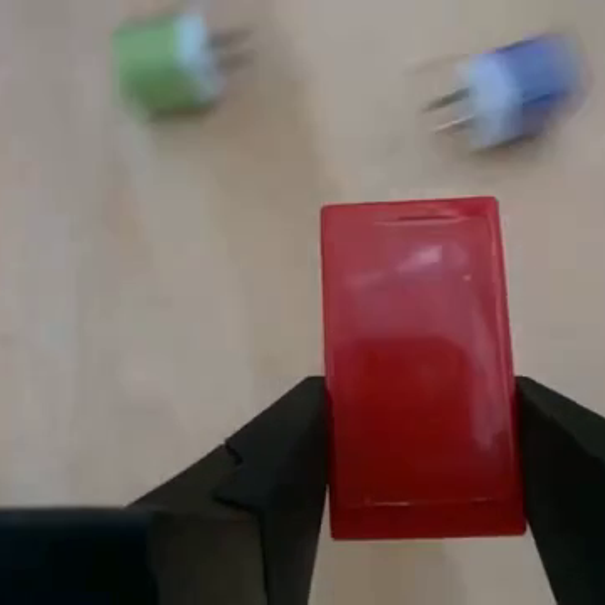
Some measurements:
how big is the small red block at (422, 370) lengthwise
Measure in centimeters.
6.3

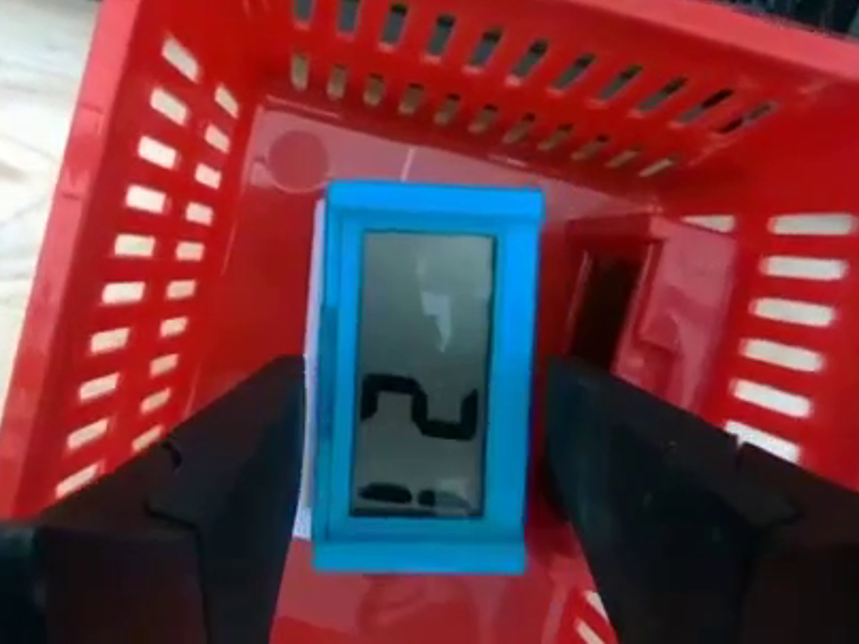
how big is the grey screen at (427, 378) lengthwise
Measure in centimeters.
4.2

